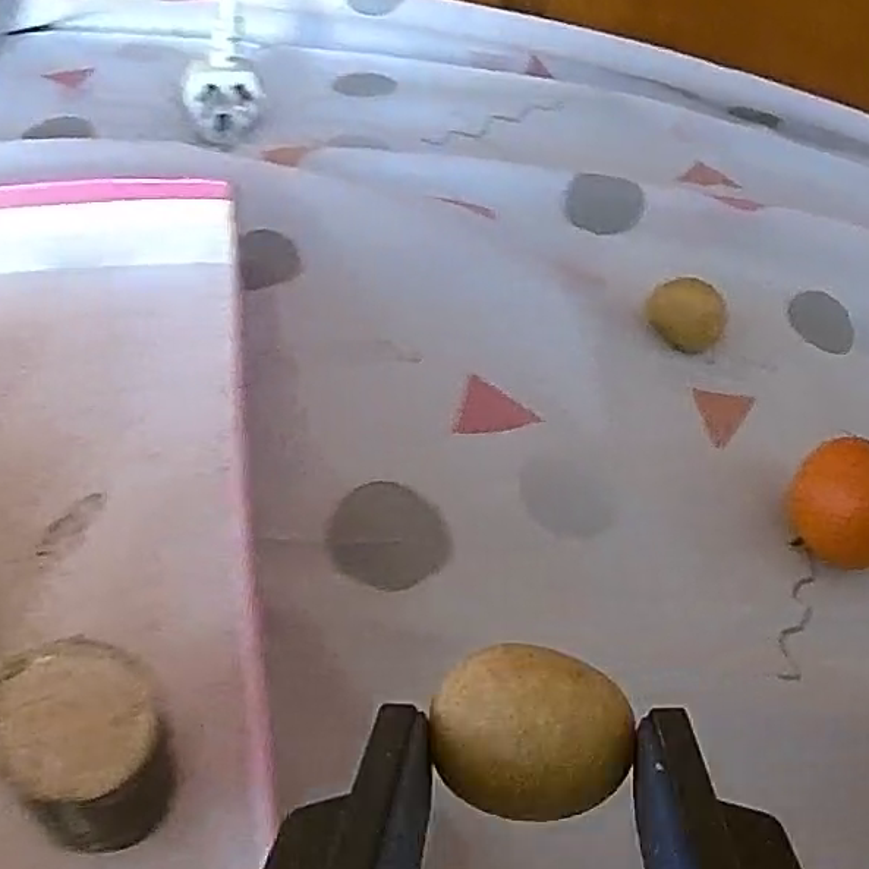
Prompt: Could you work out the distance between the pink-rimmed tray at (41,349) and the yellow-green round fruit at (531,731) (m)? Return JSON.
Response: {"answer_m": 0.199}

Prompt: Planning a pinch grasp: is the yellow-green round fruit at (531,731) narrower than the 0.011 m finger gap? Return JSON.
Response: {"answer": false}

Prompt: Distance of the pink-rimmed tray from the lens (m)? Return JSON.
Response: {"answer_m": 0.231}

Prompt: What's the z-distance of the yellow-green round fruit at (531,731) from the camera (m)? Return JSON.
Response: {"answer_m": 0.109}

